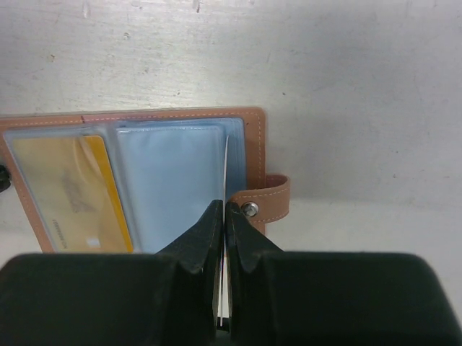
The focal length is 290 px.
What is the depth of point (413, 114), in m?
0.147
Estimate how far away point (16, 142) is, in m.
0.162
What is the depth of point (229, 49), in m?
0.138
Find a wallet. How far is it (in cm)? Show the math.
Position in the image: (110, 182)
Edge pixels: (16, 187), (284, 175)
Apparent span = sqrt((284 - 16)**2 + (187 - 175)**2) = 268 px
Real span ~ 16.7 cm
Distance = focal length * real span / apparent span = 290 * 16.7 / 268 = 18.1 cm
